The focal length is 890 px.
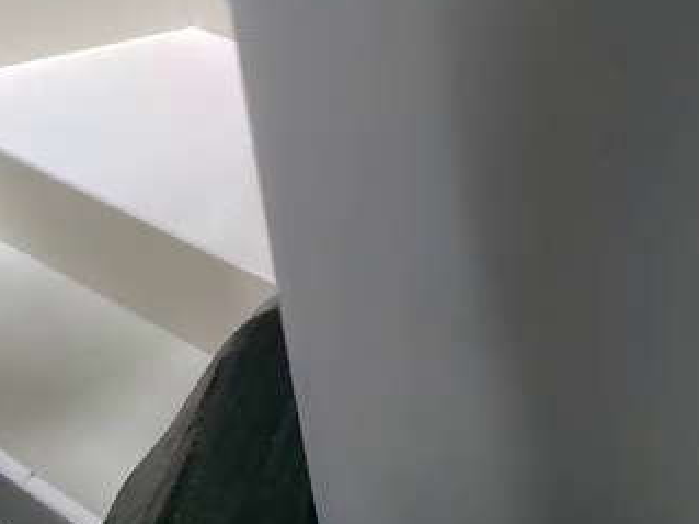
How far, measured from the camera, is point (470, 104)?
0.05m

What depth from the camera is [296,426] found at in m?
0.07

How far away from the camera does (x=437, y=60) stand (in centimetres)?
5.2

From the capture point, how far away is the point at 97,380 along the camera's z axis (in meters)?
0.18

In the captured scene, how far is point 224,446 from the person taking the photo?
6.4cm

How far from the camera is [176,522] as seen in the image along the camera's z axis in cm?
6.1

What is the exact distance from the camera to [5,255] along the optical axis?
0.22 m

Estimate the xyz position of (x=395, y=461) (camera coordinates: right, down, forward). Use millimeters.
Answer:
(3, 13, 57)

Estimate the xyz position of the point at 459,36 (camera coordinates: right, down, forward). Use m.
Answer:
(0.006, -0.013, 0.050)

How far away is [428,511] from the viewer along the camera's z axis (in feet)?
0.18

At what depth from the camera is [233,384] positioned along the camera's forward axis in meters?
0.07

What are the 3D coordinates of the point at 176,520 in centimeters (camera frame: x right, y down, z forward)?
(-1.1, 1.7, 6.1)
